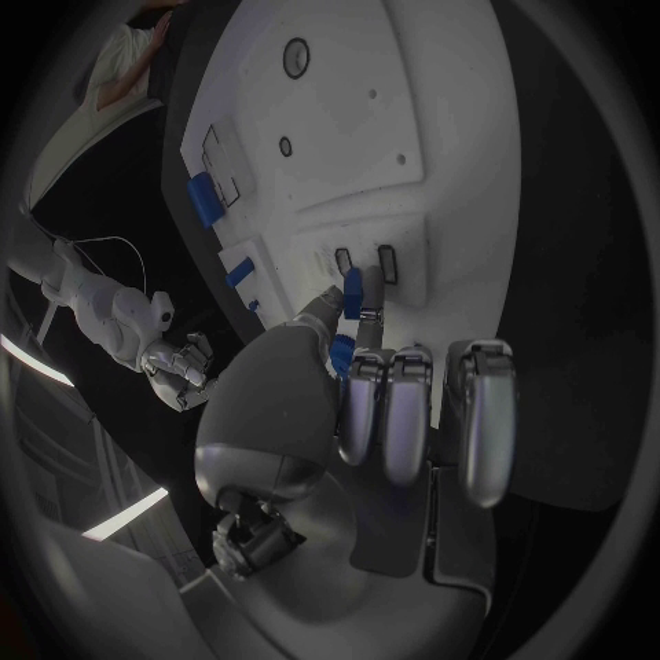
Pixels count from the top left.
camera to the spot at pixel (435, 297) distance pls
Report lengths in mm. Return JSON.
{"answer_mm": 118}
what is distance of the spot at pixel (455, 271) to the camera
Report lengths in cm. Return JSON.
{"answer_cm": 9.9}
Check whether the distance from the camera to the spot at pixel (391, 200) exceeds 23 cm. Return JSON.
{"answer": false}
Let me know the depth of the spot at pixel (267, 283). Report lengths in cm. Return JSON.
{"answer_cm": 23.5}
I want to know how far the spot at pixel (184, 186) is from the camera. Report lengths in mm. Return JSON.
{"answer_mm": 271}
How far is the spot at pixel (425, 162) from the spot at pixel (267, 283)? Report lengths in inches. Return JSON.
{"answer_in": 8.2}
